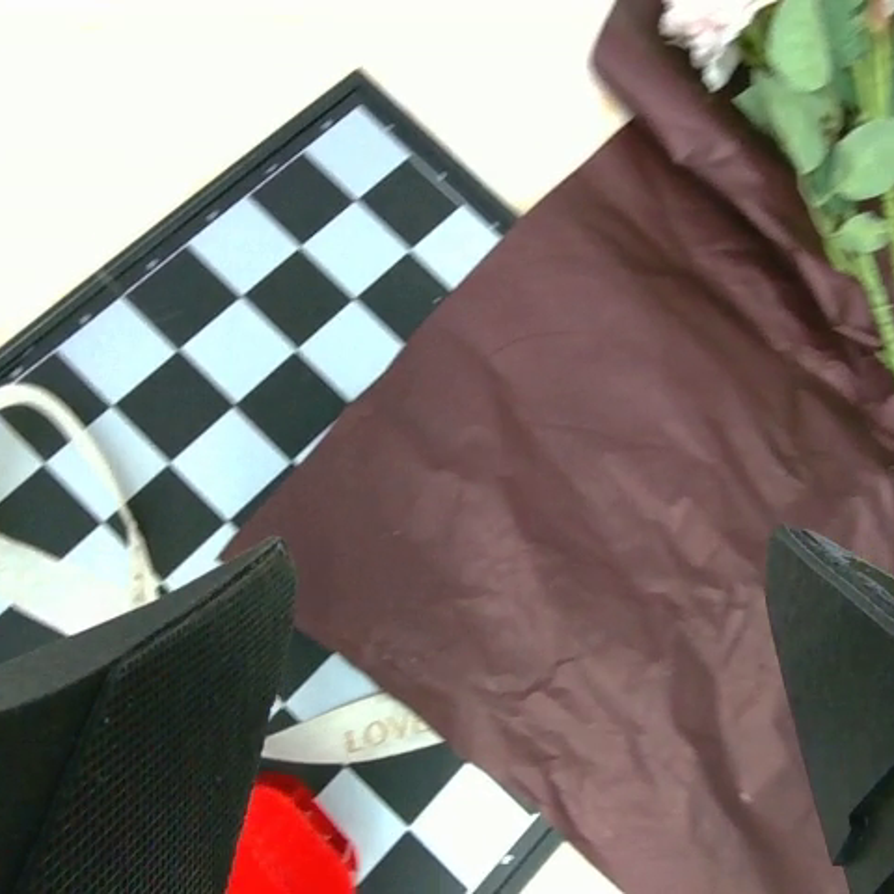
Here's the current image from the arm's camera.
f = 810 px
The arm's lateral step to align the jaws with the cream woven ribbon at (371, 731) is 6.8cm to the left.
For the fingers to line up with the bouquet, the hand should shift 17.8cm to the right.
